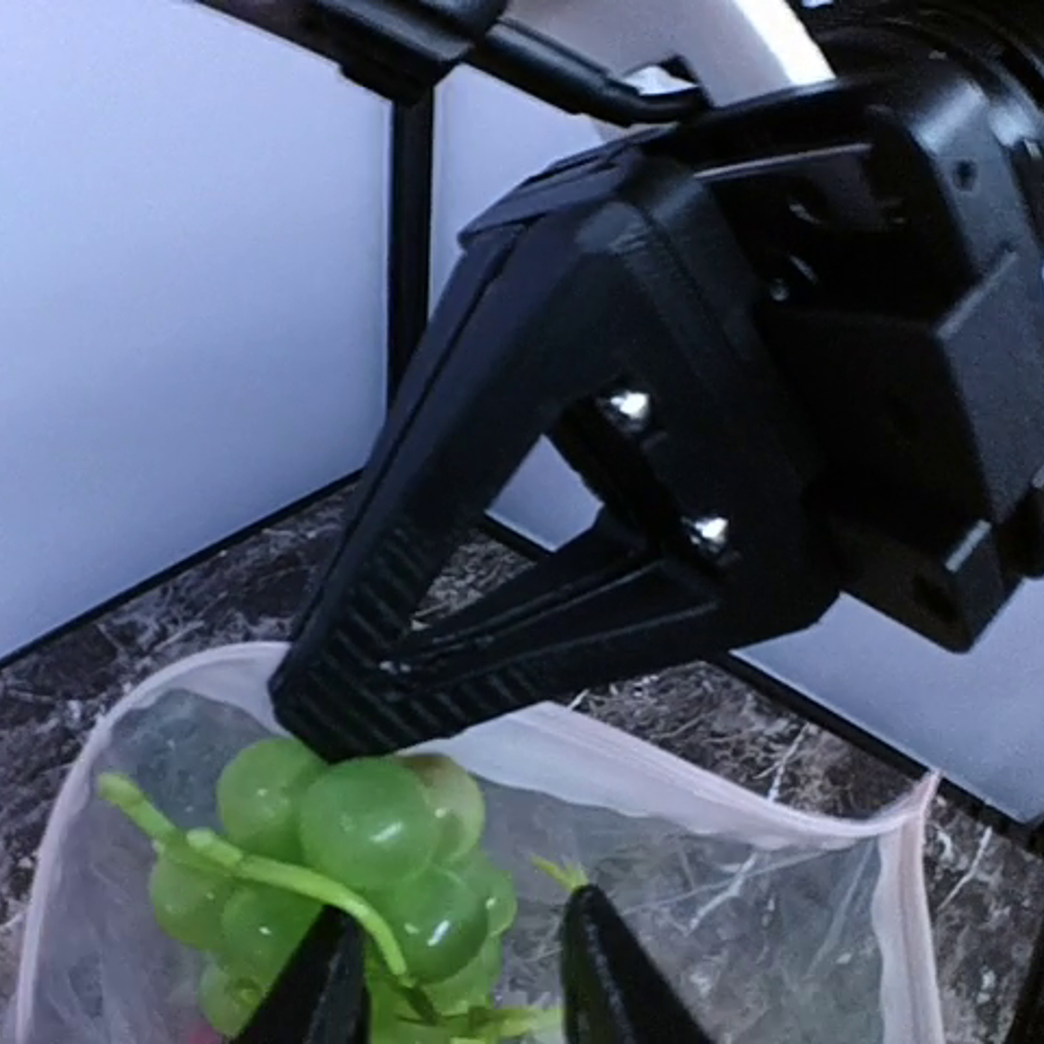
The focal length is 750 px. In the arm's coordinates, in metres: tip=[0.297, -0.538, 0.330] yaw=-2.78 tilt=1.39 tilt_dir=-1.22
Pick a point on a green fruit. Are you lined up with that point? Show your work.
Green fruit: pixel (368, 827)
Going straight down, the gripper lands at: (463, 946)
Error right in the image: about -0.014 m
Error up in the image: about 0.011 m
Image right, in the arm's axes = (cos(yaw), sin(yaw)) = (cos(-2.78), sin(-2.78)) = (-0.935, -0.354)
Image up, in the arm's axes = (-sin(yaw), cos(yaw)) = (0.354, -0.935)
Move = error right * image right + error up * image up = -0.014 * (-0.935, -0.354) + 0.011 * (0.354, -0.935) = (0.017, -0.005) m
Target = tip + move = (0.297, -0.538) + (0.017, -0.005) = (0.314, -0.543) m
Distance to move = sqrt(0.017^2 + (-0.005)^2) = 0.018 m
Lined up (within 0.02 m)? 0.018 < 0.02, so yes
